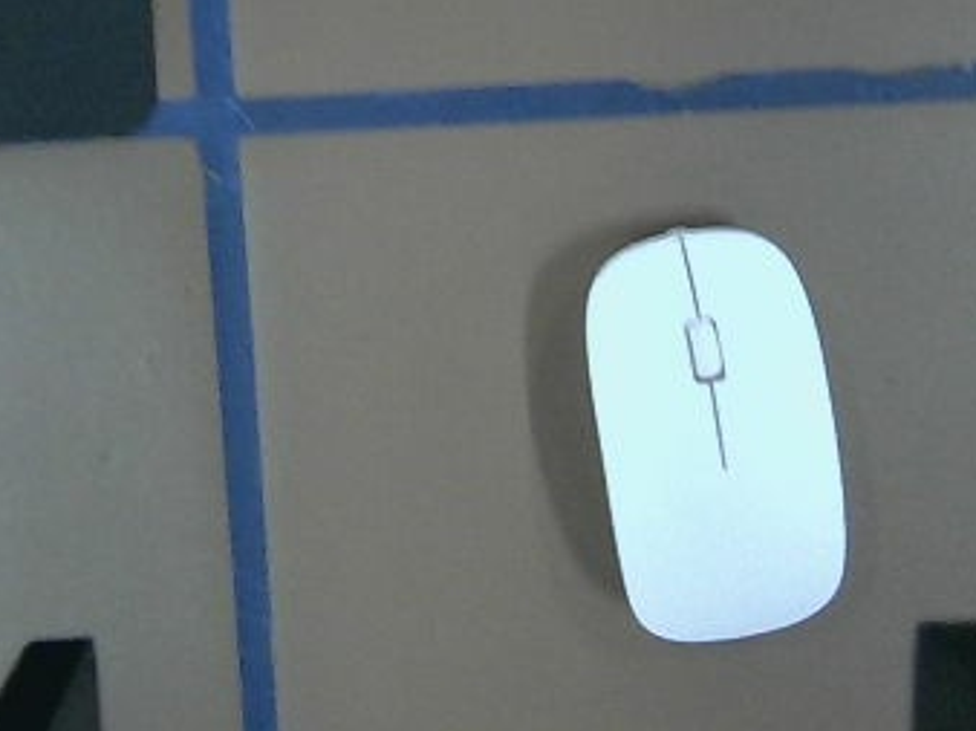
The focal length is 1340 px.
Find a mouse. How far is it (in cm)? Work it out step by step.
Location: (703, 345)
Edge pixels: (683, 231), (750, 632)
Span in pixels = √((750 - 683)² + (632 - 231)²) = 407 px
Actual span ≈ 10.8 cm
Distance from the camera = focal length · actual span / span in pixels = 1340 · 10.8 / 407 = 35.6 cm
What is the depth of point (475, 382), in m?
0.35
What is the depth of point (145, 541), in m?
0.36
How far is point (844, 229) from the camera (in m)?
0.34
